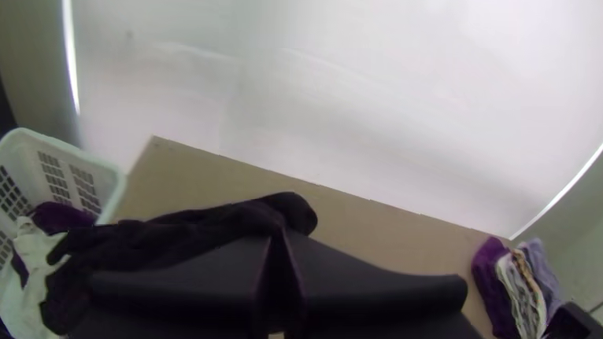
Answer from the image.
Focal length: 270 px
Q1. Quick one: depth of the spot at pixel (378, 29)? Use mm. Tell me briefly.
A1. The spot at pixel (378, 29) sits 479 mm from the camera.

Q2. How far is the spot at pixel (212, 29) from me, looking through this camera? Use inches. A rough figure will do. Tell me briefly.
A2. Relative to the camera, the spot at pixel (212, 29) sits at a depth of 19 in.

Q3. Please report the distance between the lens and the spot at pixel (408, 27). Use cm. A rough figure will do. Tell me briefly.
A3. In camera coordinates, the spot at pixel (408, 27) has a depth of 47 cm.

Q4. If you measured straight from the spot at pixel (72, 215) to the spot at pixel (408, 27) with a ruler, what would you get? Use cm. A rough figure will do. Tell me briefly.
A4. The distance from the spot at pixel (72, 215) to the spot at pixel (408, 27) is 93 cm.

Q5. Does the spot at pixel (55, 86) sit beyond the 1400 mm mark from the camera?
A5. no

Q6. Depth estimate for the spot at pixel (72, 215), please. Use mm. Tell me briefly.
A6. The spot at pixel (72, 215) sits 527 mm from the camera.

